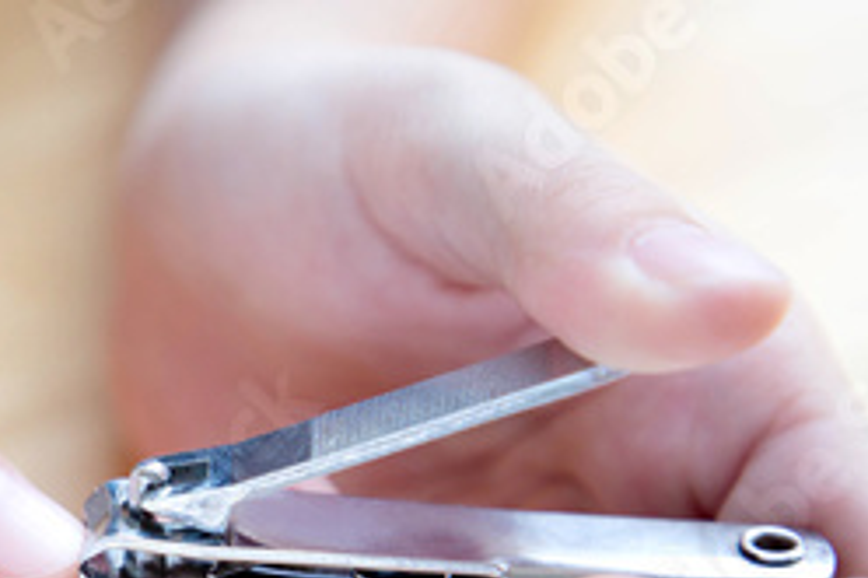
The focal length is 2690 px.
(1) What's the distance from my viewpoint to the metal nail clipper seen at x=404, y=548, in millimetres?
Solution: 269 mm
